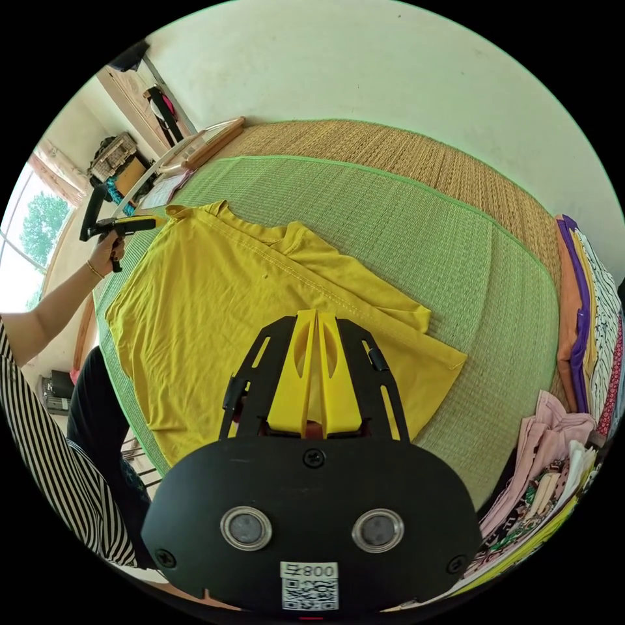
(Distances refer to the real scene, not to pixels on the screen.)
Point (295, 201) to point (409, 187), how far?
20.7 cm

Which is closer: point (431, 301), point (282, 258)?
point (431, 301)

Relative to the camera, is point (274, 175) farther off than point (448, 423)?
yes

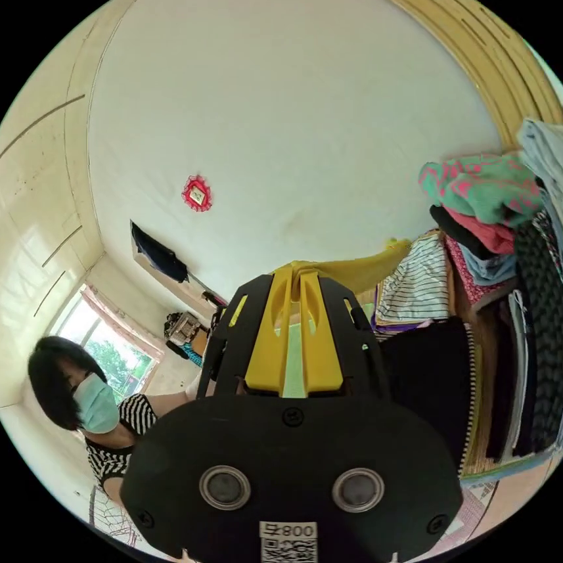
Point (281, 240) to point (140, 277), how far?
286.8 cm

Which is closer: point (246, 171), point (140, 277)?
point (246, 171)

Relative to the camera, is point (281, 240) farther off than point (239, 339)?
yes

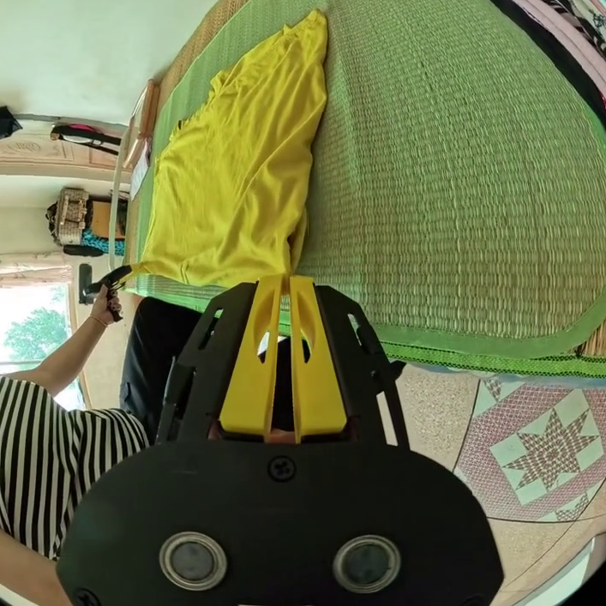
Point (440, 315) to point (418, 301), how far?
1.9 cm

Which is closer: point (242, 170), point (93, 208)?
point (242, 170)

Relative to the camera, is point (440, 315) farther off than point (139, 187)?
no

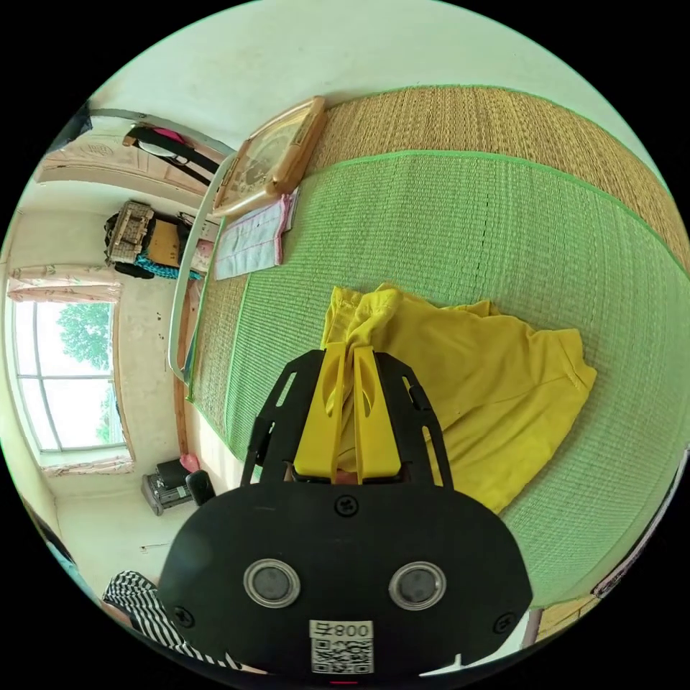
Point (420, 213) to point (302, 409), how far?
28.8 cm

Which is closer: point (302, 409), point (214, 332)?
point (302, 409)

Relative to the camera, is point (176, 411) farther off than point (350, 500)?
yes

